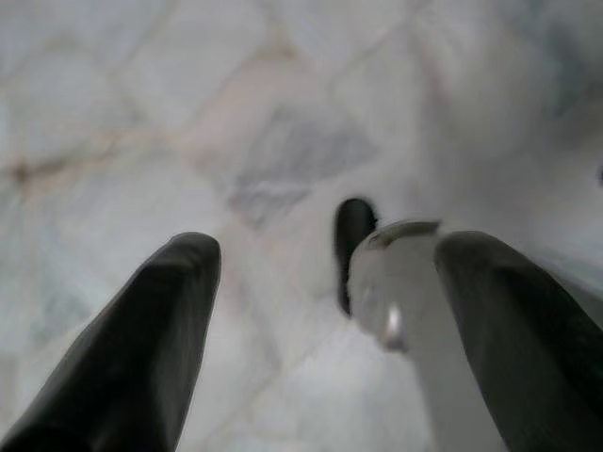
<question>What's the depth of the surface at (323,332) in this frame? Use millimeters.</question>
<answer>625</answer>
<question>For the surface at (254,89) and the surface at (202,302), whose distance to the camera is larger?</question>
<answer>surface at (254,89)</answer>
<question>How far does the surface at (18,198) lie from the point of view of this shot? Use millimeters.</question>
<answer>619</answer>
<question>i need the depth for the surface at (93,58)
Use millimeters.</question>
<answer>603</answer>
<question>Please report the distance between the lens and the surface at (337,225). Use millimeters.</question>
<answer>614</answer>
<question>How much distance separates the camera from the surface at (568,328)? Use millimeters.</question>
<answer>62</answer>
